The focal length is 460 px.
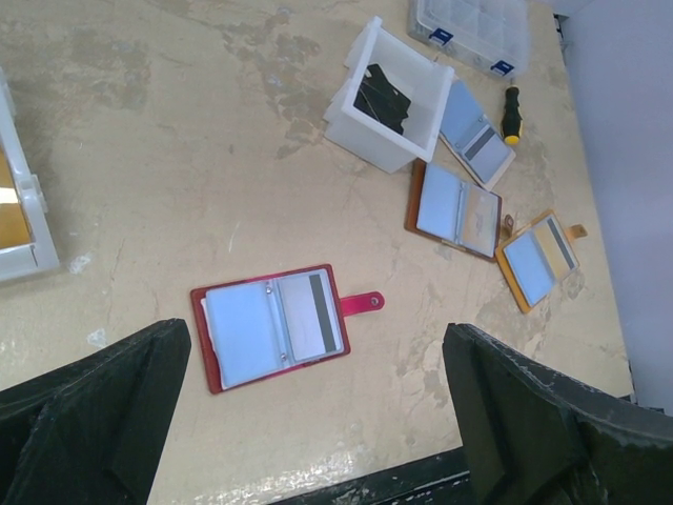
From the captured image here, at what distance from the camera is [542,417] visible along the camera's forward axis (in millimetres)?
79

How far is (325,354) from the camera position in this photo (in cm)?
49.3

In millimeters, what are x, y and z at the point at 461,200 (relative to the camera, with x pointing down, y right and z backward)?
(-72, 172, -626)

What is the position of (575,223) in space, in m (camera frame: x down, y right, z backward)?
(-0.048, 0.396, -0.745)

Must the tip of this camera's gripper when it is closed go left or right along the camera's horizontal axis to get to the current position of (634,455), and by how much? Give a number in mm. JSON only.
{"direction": "right", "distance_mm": 43}

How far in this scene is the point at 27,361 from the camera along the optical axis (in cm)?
38.0

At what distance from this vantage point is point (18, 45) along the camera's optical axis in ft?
1.395

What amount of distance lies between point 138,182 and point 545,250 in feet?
1.862

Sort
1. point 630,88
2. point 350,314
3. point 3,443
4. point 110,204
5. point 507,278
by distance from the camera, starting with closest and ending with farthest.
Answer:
point 3,443
point 110,204
point 350,314
point 507,278
point 630,88

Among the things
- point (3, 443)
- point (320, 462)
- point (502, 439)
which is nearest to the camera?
point (3, 443)

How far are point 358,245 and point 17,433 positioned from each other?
48.8 cm

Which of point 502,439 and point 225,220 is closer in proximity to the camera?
point 502,439

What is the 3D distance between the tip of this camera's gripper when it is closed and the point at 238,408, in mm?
341

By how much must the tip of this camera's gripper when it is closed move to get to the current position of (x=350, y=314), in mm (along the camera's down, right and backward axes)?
(46, 23, -375)

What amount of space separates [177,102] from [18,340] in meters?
0.274

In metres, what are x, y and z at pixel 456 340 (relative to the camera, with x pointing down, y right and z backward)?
(0.026, 0.035, -0.132)

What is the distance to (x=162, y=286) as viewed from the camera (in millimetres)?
440

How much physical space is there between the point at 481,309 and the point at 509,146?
0.262 m

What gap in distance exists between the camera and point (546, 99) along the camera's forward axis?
0.775m

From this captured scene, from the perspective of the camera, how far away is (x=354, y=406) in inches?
19.94

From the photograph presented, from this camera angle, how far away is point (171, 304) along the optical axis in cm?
44.1

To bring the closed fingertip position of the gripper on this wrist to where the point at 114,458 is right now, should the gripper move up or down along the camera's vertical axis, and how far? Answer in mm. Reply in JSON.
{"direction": "down", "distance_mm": 19}

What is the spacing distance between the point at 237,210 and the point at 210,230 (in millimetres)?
37

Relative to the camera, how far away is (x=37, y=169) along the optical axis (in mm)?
412

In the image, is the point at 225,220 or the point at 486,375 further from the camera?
the point at 225,220

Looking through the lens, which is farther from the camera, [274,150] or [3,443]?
[274,150]

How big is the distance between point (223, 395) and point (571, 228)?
0.590 m
